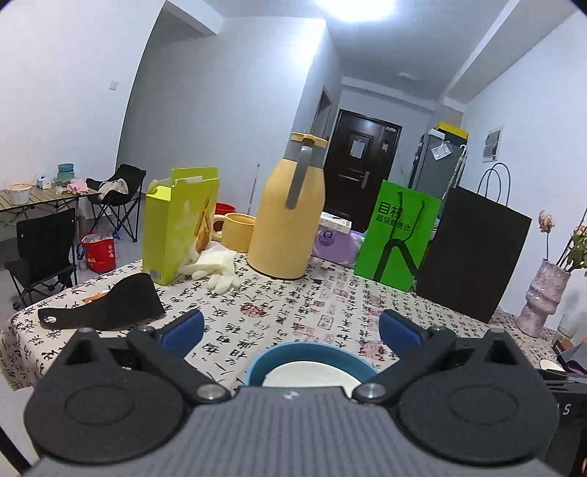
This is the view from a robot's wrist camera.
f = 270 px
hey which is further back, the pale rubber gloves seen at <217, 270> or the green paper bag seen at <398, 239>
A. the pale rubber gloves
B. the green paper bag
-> B.
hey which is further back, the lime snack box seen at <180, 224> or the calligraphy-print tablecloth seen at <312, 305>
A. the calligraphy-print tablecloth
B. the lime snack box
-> A.
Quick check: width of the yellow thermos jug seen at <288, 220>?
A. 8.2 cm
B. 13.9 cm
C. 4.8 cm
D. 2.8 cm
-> B.
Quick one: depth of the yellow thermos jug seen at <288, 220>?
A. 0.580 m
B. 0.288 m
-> A.
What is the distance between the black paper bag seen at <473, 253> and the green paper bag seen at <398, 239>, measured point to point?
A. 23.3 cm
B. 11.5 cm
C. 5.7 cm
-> A.
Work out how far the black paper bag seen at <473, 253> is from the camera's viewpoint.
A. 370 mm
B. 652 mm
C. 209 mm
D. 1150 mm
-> B.
